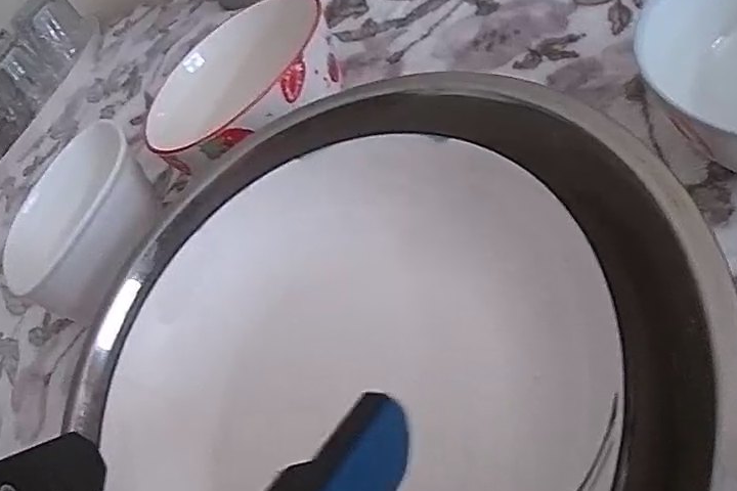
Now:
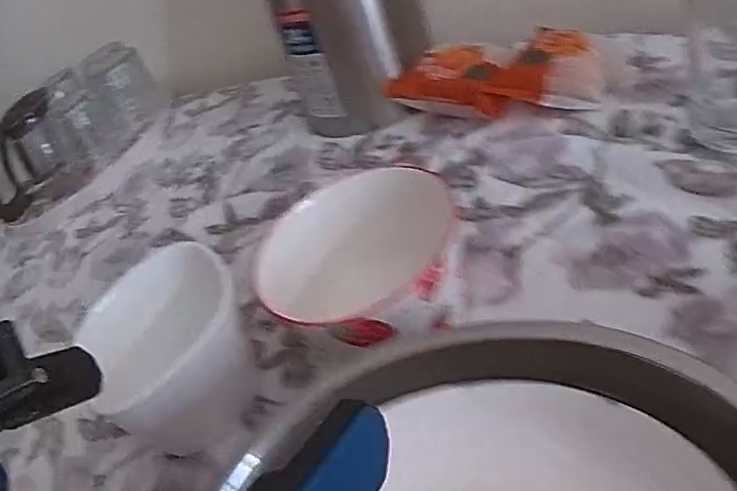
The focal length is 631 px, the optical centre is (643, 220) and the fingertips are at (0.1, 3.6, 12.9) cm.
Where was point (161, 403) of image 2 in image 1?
[70, 265]
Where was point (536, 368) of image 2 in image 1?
[374, 124]
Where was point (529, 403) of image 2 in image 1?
[367, 159]
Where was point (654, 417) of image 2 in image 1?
[485, 147]
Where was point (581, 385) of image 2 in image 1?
[415, 130]
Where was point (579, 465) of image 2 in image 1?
[419, 213]
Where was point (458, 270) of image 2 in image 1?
[328, 72]
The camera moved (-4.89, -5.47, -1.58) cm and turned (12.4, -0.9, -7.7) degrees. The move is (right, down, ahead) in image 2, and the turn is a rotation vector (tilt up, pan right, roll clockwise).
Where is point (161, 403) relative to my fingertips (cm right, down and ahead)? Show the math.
Match in image 1: (70, 265)
Lens distortion: too large to triangulate
Depth by eye ≈ 22.2 cm
Right of the camera ≈ -22.6 cm
Down from the camera ≈ 8.6 cm
From the fingertips = (right, down, depth) - fingertips = (-22.6, 8.6, 22.2) - (0.1, 3.6, 12.9) = (-22.7, 5.0, 9.3) cm
Between the fingers? no
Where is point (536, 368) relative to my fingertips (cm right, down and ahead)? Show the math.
Match in image 1: (374, 124)
Lens distortion: too large to triangulate
Depth by eye ≈ 22.3 cm
Right of the camera ≈ -3.9 cm
Down from the camera ≈ 5.4 cm
From the fingertips = (right, down, depth) - fingertips = (-3.9, 5.4, 22.3) - (0.1, 3.6, 12.9) = (-4.0, 1.8, 9.4) cm
Between the fingers? no
